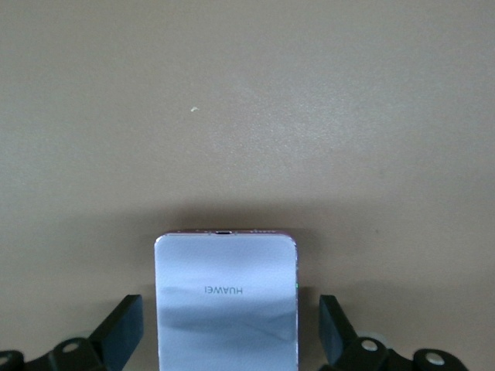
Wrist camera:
Point to the pale lilac-white phone. (226, 302)
